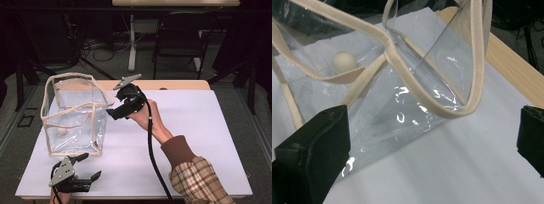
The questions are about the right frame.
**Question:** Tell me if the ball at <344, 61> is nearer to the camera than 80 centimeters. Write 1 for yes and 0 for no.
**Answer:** 1

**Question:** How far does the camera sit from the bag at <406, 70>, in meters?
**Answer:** 0.150

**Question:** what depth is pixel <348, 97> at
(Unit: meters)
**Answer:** 0.182

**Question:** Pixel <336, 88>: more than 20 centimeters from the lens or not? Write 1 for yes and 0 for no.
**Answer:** 1

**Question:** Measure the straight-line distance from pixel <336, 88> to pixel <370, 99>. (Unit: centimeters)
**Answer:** 6.1

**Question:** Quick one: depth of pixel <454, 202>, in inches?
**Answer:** 10.2

